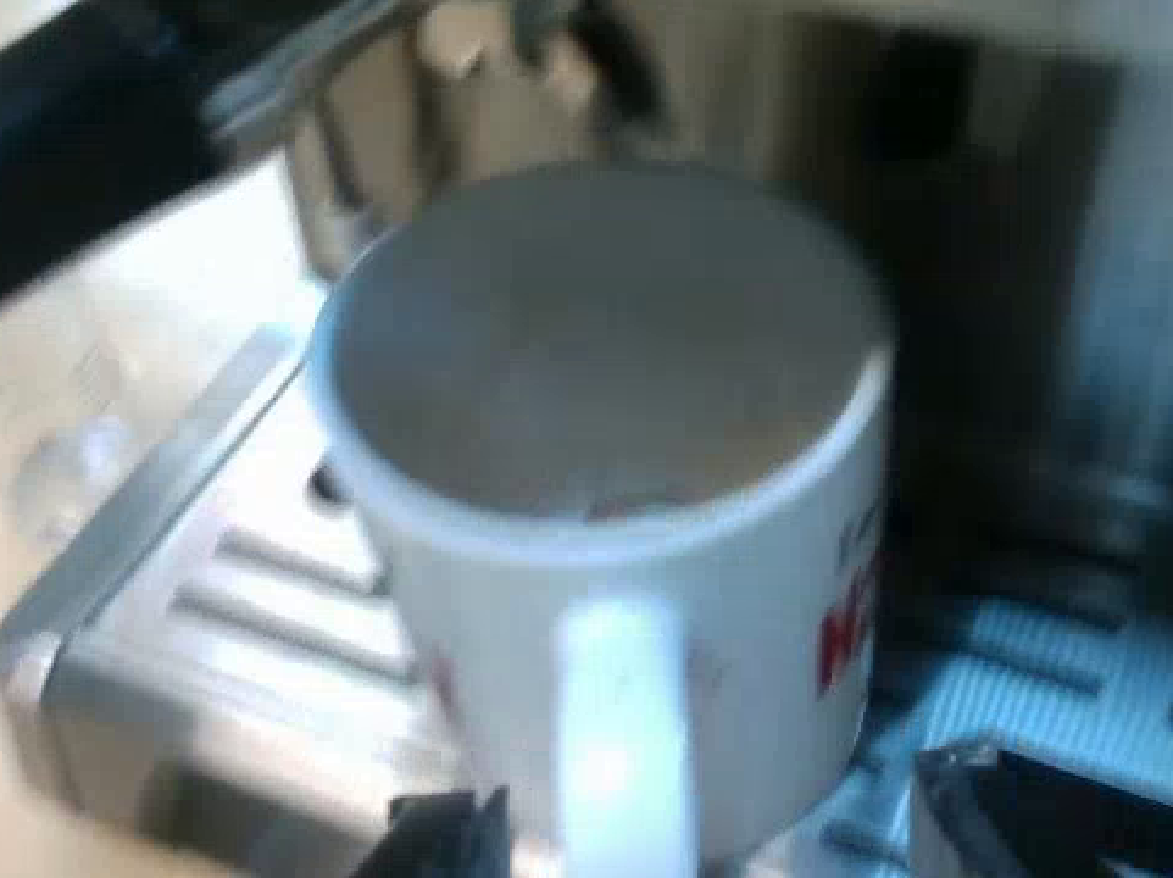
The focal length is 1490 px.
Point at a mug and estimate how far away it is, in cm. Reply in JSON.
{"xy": [598, 381], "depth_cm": 22.3}
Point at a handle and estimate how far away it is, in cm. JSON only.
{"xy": [625, 725], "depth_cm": 18.1}
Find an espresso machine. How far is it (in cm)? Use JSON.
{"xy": [1135, 169], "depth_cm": 25.1}
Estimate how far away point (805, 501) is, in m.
0.194
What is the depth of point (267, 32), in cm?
17.5
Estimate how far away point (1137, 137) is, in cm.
24.6
